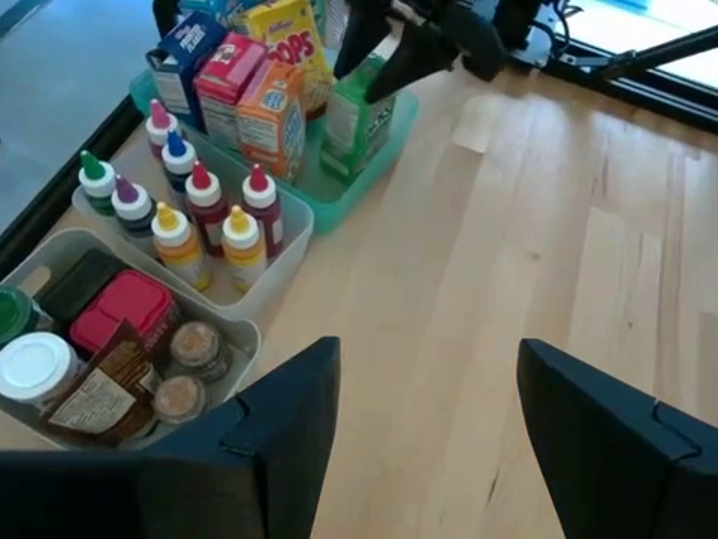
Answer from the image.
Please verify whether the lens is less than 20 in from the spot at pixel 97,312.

yes

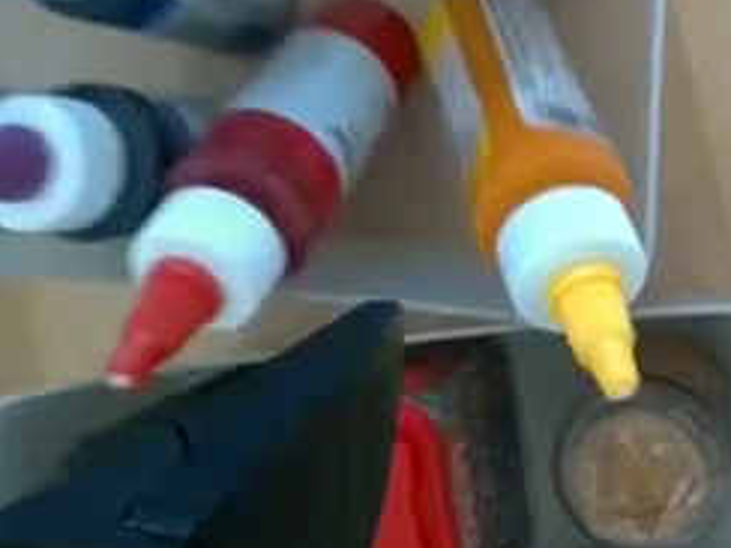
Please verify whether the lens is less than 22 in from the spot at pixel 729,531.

yes

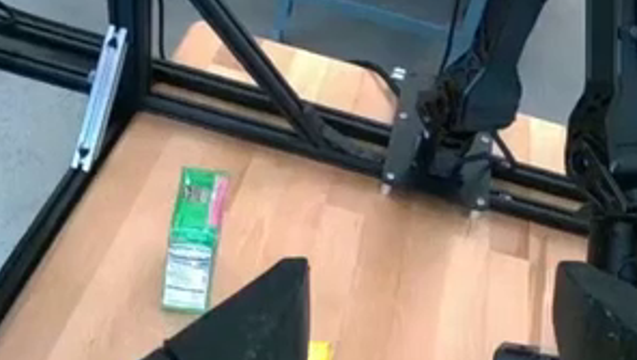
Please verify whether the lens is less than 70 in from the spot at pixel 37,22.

yes

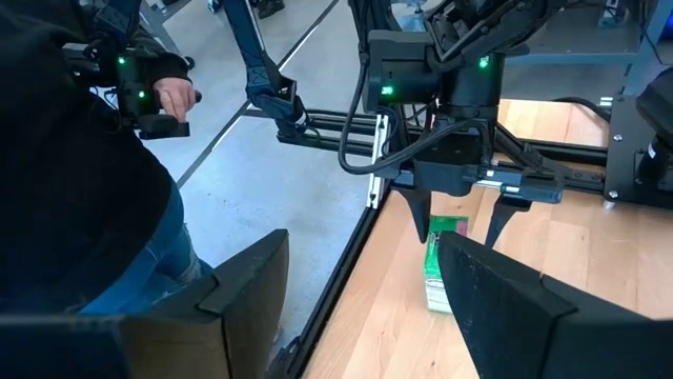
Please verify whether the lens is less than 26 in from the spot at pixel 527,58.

no

